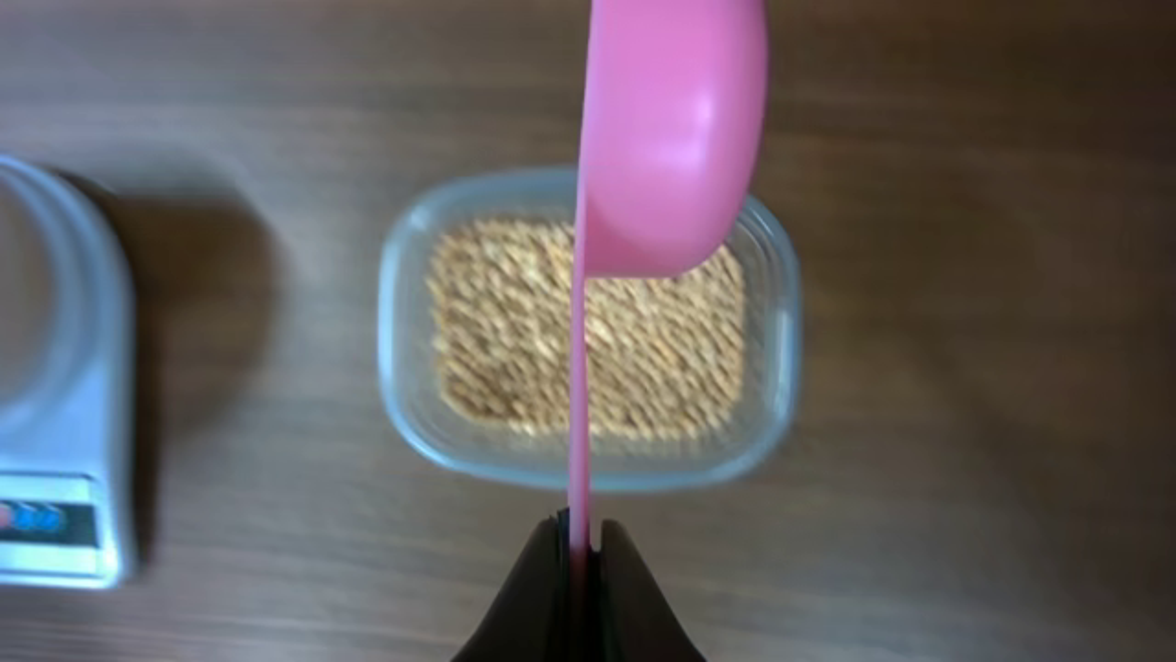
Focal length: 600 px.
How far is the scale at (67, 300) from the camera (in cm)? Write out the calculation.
Actual span ≈ 20.5 cm
Edges: (67, 184), (67, 585)
Span in the image = 585 - 184 = 401 px
Distance = focal length · actual span / span in the image = 600 · 20.5 / 401 = 30.7 cm
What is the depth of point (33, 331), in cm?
26.4
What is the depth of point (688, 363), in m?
0.26
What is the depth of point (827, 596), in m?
0.29
